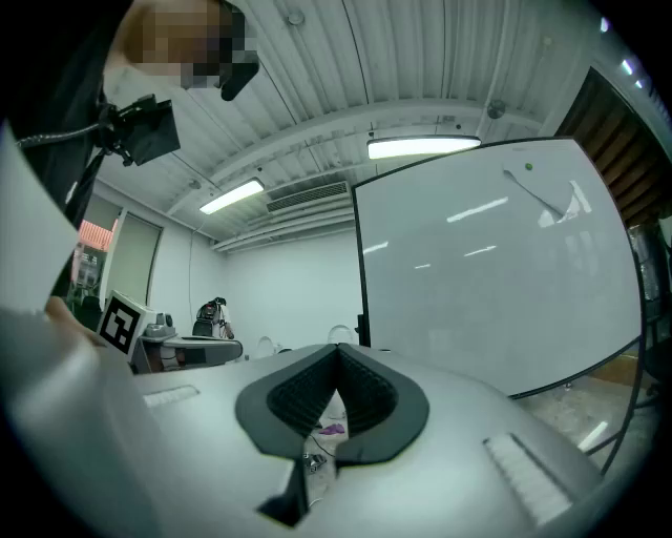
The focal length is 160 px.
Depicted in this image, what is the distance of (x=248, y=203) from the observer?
7.817 ft

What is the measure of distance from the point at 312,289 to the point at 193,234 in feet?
10.034

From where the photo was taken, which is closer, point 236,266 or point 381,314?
point 381,314

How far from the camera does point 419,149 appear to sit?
1.175m

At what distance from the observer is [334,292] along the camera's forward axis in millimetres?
2565

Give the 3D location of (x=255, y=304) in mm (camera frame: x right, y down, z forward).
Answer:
(-1684, 764, 2990)

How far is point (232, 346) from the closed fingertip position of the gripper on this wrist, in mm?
166

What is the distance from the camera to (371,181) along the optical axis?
2.119ft

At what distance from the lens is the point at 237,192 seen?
1.729 meters

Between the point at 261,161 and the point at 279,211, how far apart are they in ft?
2.649

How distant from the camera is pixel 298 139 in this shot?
125.1 centimetres

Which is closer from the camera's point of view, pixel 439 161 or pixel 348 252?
pixel 439 161

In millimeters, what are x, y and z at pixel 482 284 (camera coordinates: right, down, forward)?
(429, 51, 373)

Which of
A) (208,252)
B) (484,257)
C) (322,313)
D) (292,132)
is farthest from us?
(208,252)

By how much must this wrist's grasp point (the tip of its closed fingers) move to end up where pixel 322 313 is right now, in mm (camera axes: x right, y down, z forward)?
(-242, 718, 2440)

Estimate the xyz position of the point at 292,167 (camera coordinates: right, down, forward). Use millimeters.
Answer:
(-572, -1248, 1763)

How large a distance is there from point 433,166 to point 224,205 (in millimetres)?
2527

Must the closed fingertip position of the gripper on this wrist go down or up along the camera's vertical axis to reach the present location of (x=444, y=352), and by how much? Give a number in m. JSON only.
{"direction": "down", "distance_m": 0.208}

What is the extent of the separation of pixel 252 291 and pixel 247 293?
166 mm

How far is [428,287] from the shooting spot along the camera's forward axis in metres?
0.460

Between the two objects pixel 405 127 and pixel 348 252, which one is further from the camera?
pixel 348 252

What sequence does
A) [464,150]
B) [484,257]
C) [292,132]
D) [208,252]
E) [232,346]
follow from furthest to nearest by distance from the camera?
[208,252], [292,132], [464,150], [484,257], [232,346]

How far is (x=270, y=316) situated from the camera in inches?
111.35

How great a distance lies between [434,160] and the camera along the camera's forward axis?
0.506 m

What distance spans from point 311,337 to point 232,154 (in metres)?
2.877

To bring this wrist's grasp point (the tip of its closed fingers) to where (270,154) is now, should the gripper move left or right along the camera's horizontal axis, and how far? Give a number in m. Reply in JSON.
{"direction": "left", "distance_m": 0.790}

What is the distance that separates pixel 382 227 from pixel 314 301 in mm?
2254
